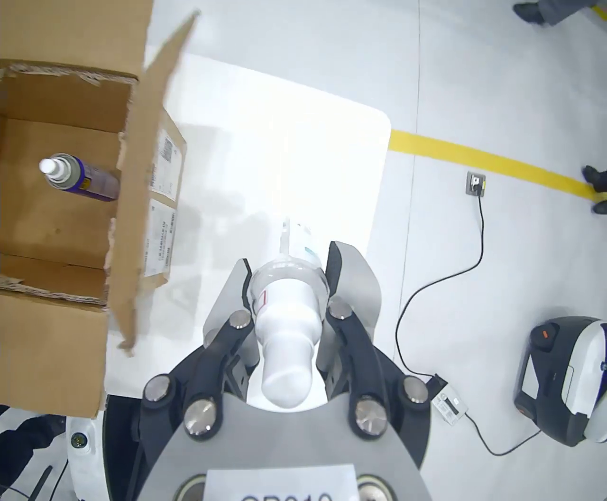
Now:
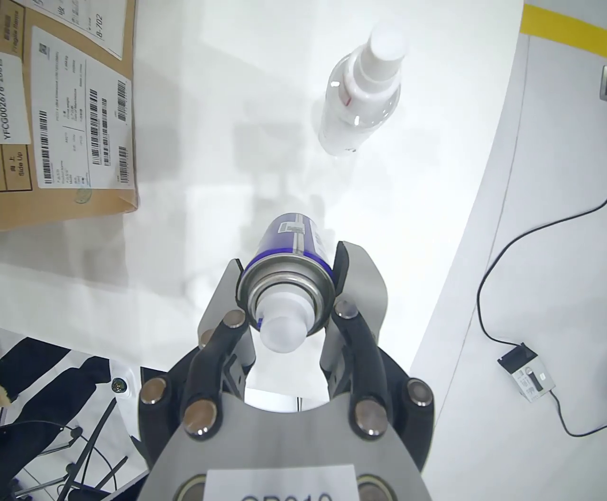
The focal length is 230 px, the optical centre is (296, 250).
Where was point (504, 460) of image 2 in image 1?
[443, 490]
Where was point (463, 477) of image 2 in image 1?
out of view
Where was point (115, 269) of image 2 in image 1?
[140, 323]
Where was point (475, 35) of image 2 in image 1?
[355, 200]
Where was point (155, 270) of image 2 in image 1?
[171, 323]
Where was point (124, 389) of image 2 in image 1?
[84, 444]
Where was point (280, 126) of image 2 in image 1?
[261, 240]
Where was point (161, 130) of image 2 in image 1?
[191, 237]
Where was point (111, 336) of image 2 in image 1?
[123, 377]
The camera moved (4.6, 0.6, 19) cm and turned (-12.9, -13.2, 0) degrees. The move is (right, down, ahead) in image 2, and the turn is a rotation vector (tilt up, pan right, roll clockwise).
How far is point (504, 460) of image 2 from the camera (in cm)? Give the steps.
Match in image 1: (443, 490)
Lens distortion: too large to triangulate
Depth by eye ≈ 108.5 cm
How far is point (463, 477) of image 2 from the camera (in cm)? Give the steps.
Match in image 1: out of view, so can't triangulate
Depth by eye ≈ 114.1 cm
